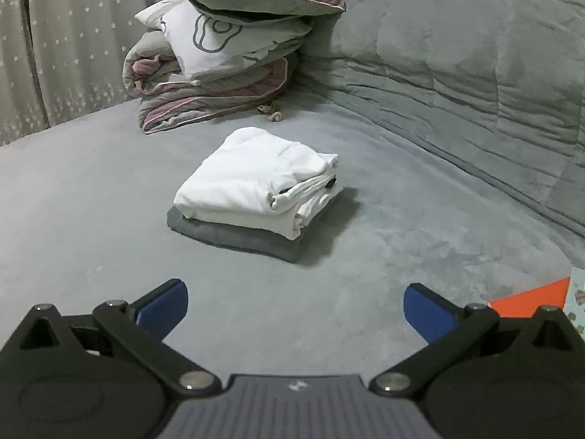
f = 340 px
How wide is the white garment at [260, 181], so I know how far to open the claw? 18.8 cm
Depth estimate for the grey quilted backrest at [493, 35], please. 40.1 cm
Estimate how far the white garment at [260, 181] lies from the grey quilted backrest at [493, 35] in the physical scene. 41.5 cm
